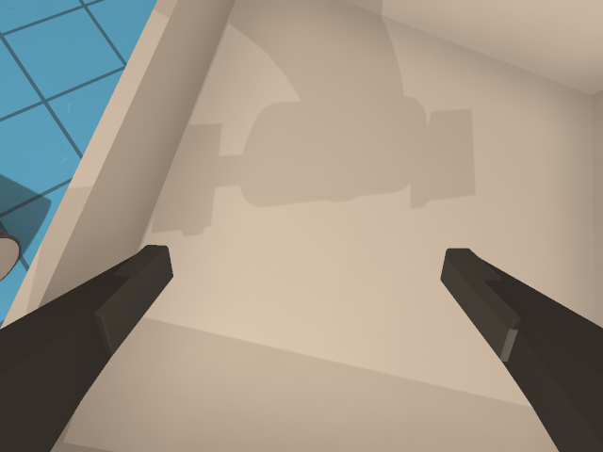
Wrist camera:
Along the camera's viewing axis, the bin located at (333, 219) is 5.8 in out.
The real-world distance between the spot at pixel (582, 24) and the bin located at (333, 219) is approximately 6.7 in.
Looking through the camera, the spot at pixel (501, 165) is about 6.9 in away.
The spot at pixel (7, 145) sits 5.2 in from the camera.
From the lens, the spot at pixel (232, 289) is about 5.2 in away.
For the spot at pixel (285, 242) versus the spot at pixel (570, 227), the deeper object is the spot at pixel (570, 227).
